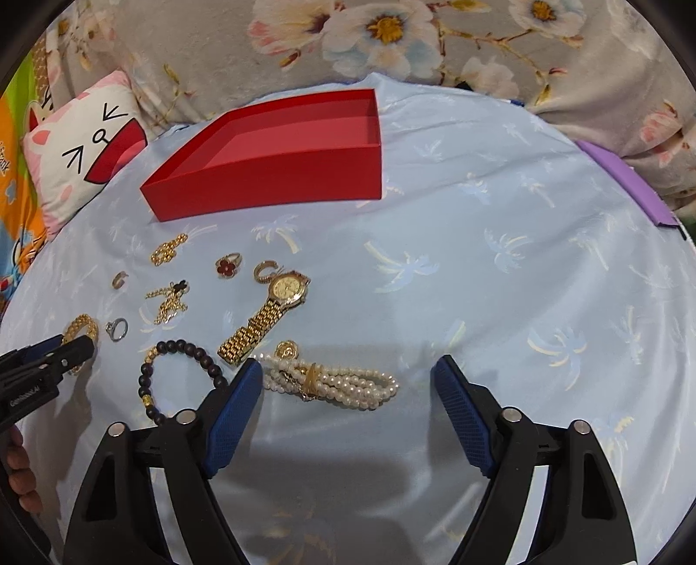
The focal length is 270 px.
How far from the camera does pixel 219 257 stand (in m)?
0.187

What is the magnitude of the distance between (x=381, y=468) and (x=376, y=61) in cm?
58.8

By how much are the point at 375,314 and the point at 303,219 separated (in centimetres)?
10.3

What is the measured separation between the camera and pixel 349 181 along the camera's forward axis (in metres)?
0.197

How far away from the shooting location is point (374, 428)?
108 mm

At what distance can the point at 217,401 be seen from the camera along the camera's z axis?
0.259 feet

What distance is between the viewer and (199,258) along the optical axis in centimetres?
18.9

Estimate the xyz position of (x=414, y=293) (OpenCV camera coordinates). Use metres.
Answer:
(0.037, 0.001, 0.152)

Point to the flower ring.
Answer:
(228, 264)

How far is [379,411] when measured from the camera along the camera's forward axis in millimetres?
113

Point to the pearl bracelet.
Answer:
(335, 380)

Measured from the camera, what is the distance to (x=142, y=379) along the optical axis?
12.1 cm

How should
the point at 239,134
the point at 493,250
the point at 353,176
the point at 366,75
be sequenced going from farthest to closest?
the point at 366,75 → the point at 239,134 → the point at 353,176 → the point at 493,250

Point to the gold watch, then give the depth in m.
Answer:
[270,310], 0.150 m

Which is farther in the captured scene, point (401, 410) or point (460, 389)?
point (401, 410)

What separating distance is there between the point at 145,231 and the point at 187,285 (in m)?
0.139

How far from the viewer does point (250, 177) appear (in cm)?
19.6

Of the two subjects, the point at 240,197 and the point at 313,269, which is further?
the point at 240,197

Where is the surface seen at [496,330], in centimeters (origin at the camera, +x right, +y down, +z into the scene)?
(8.0, 2.1, 13.2)

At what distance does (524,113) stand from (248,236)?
490 millimetres
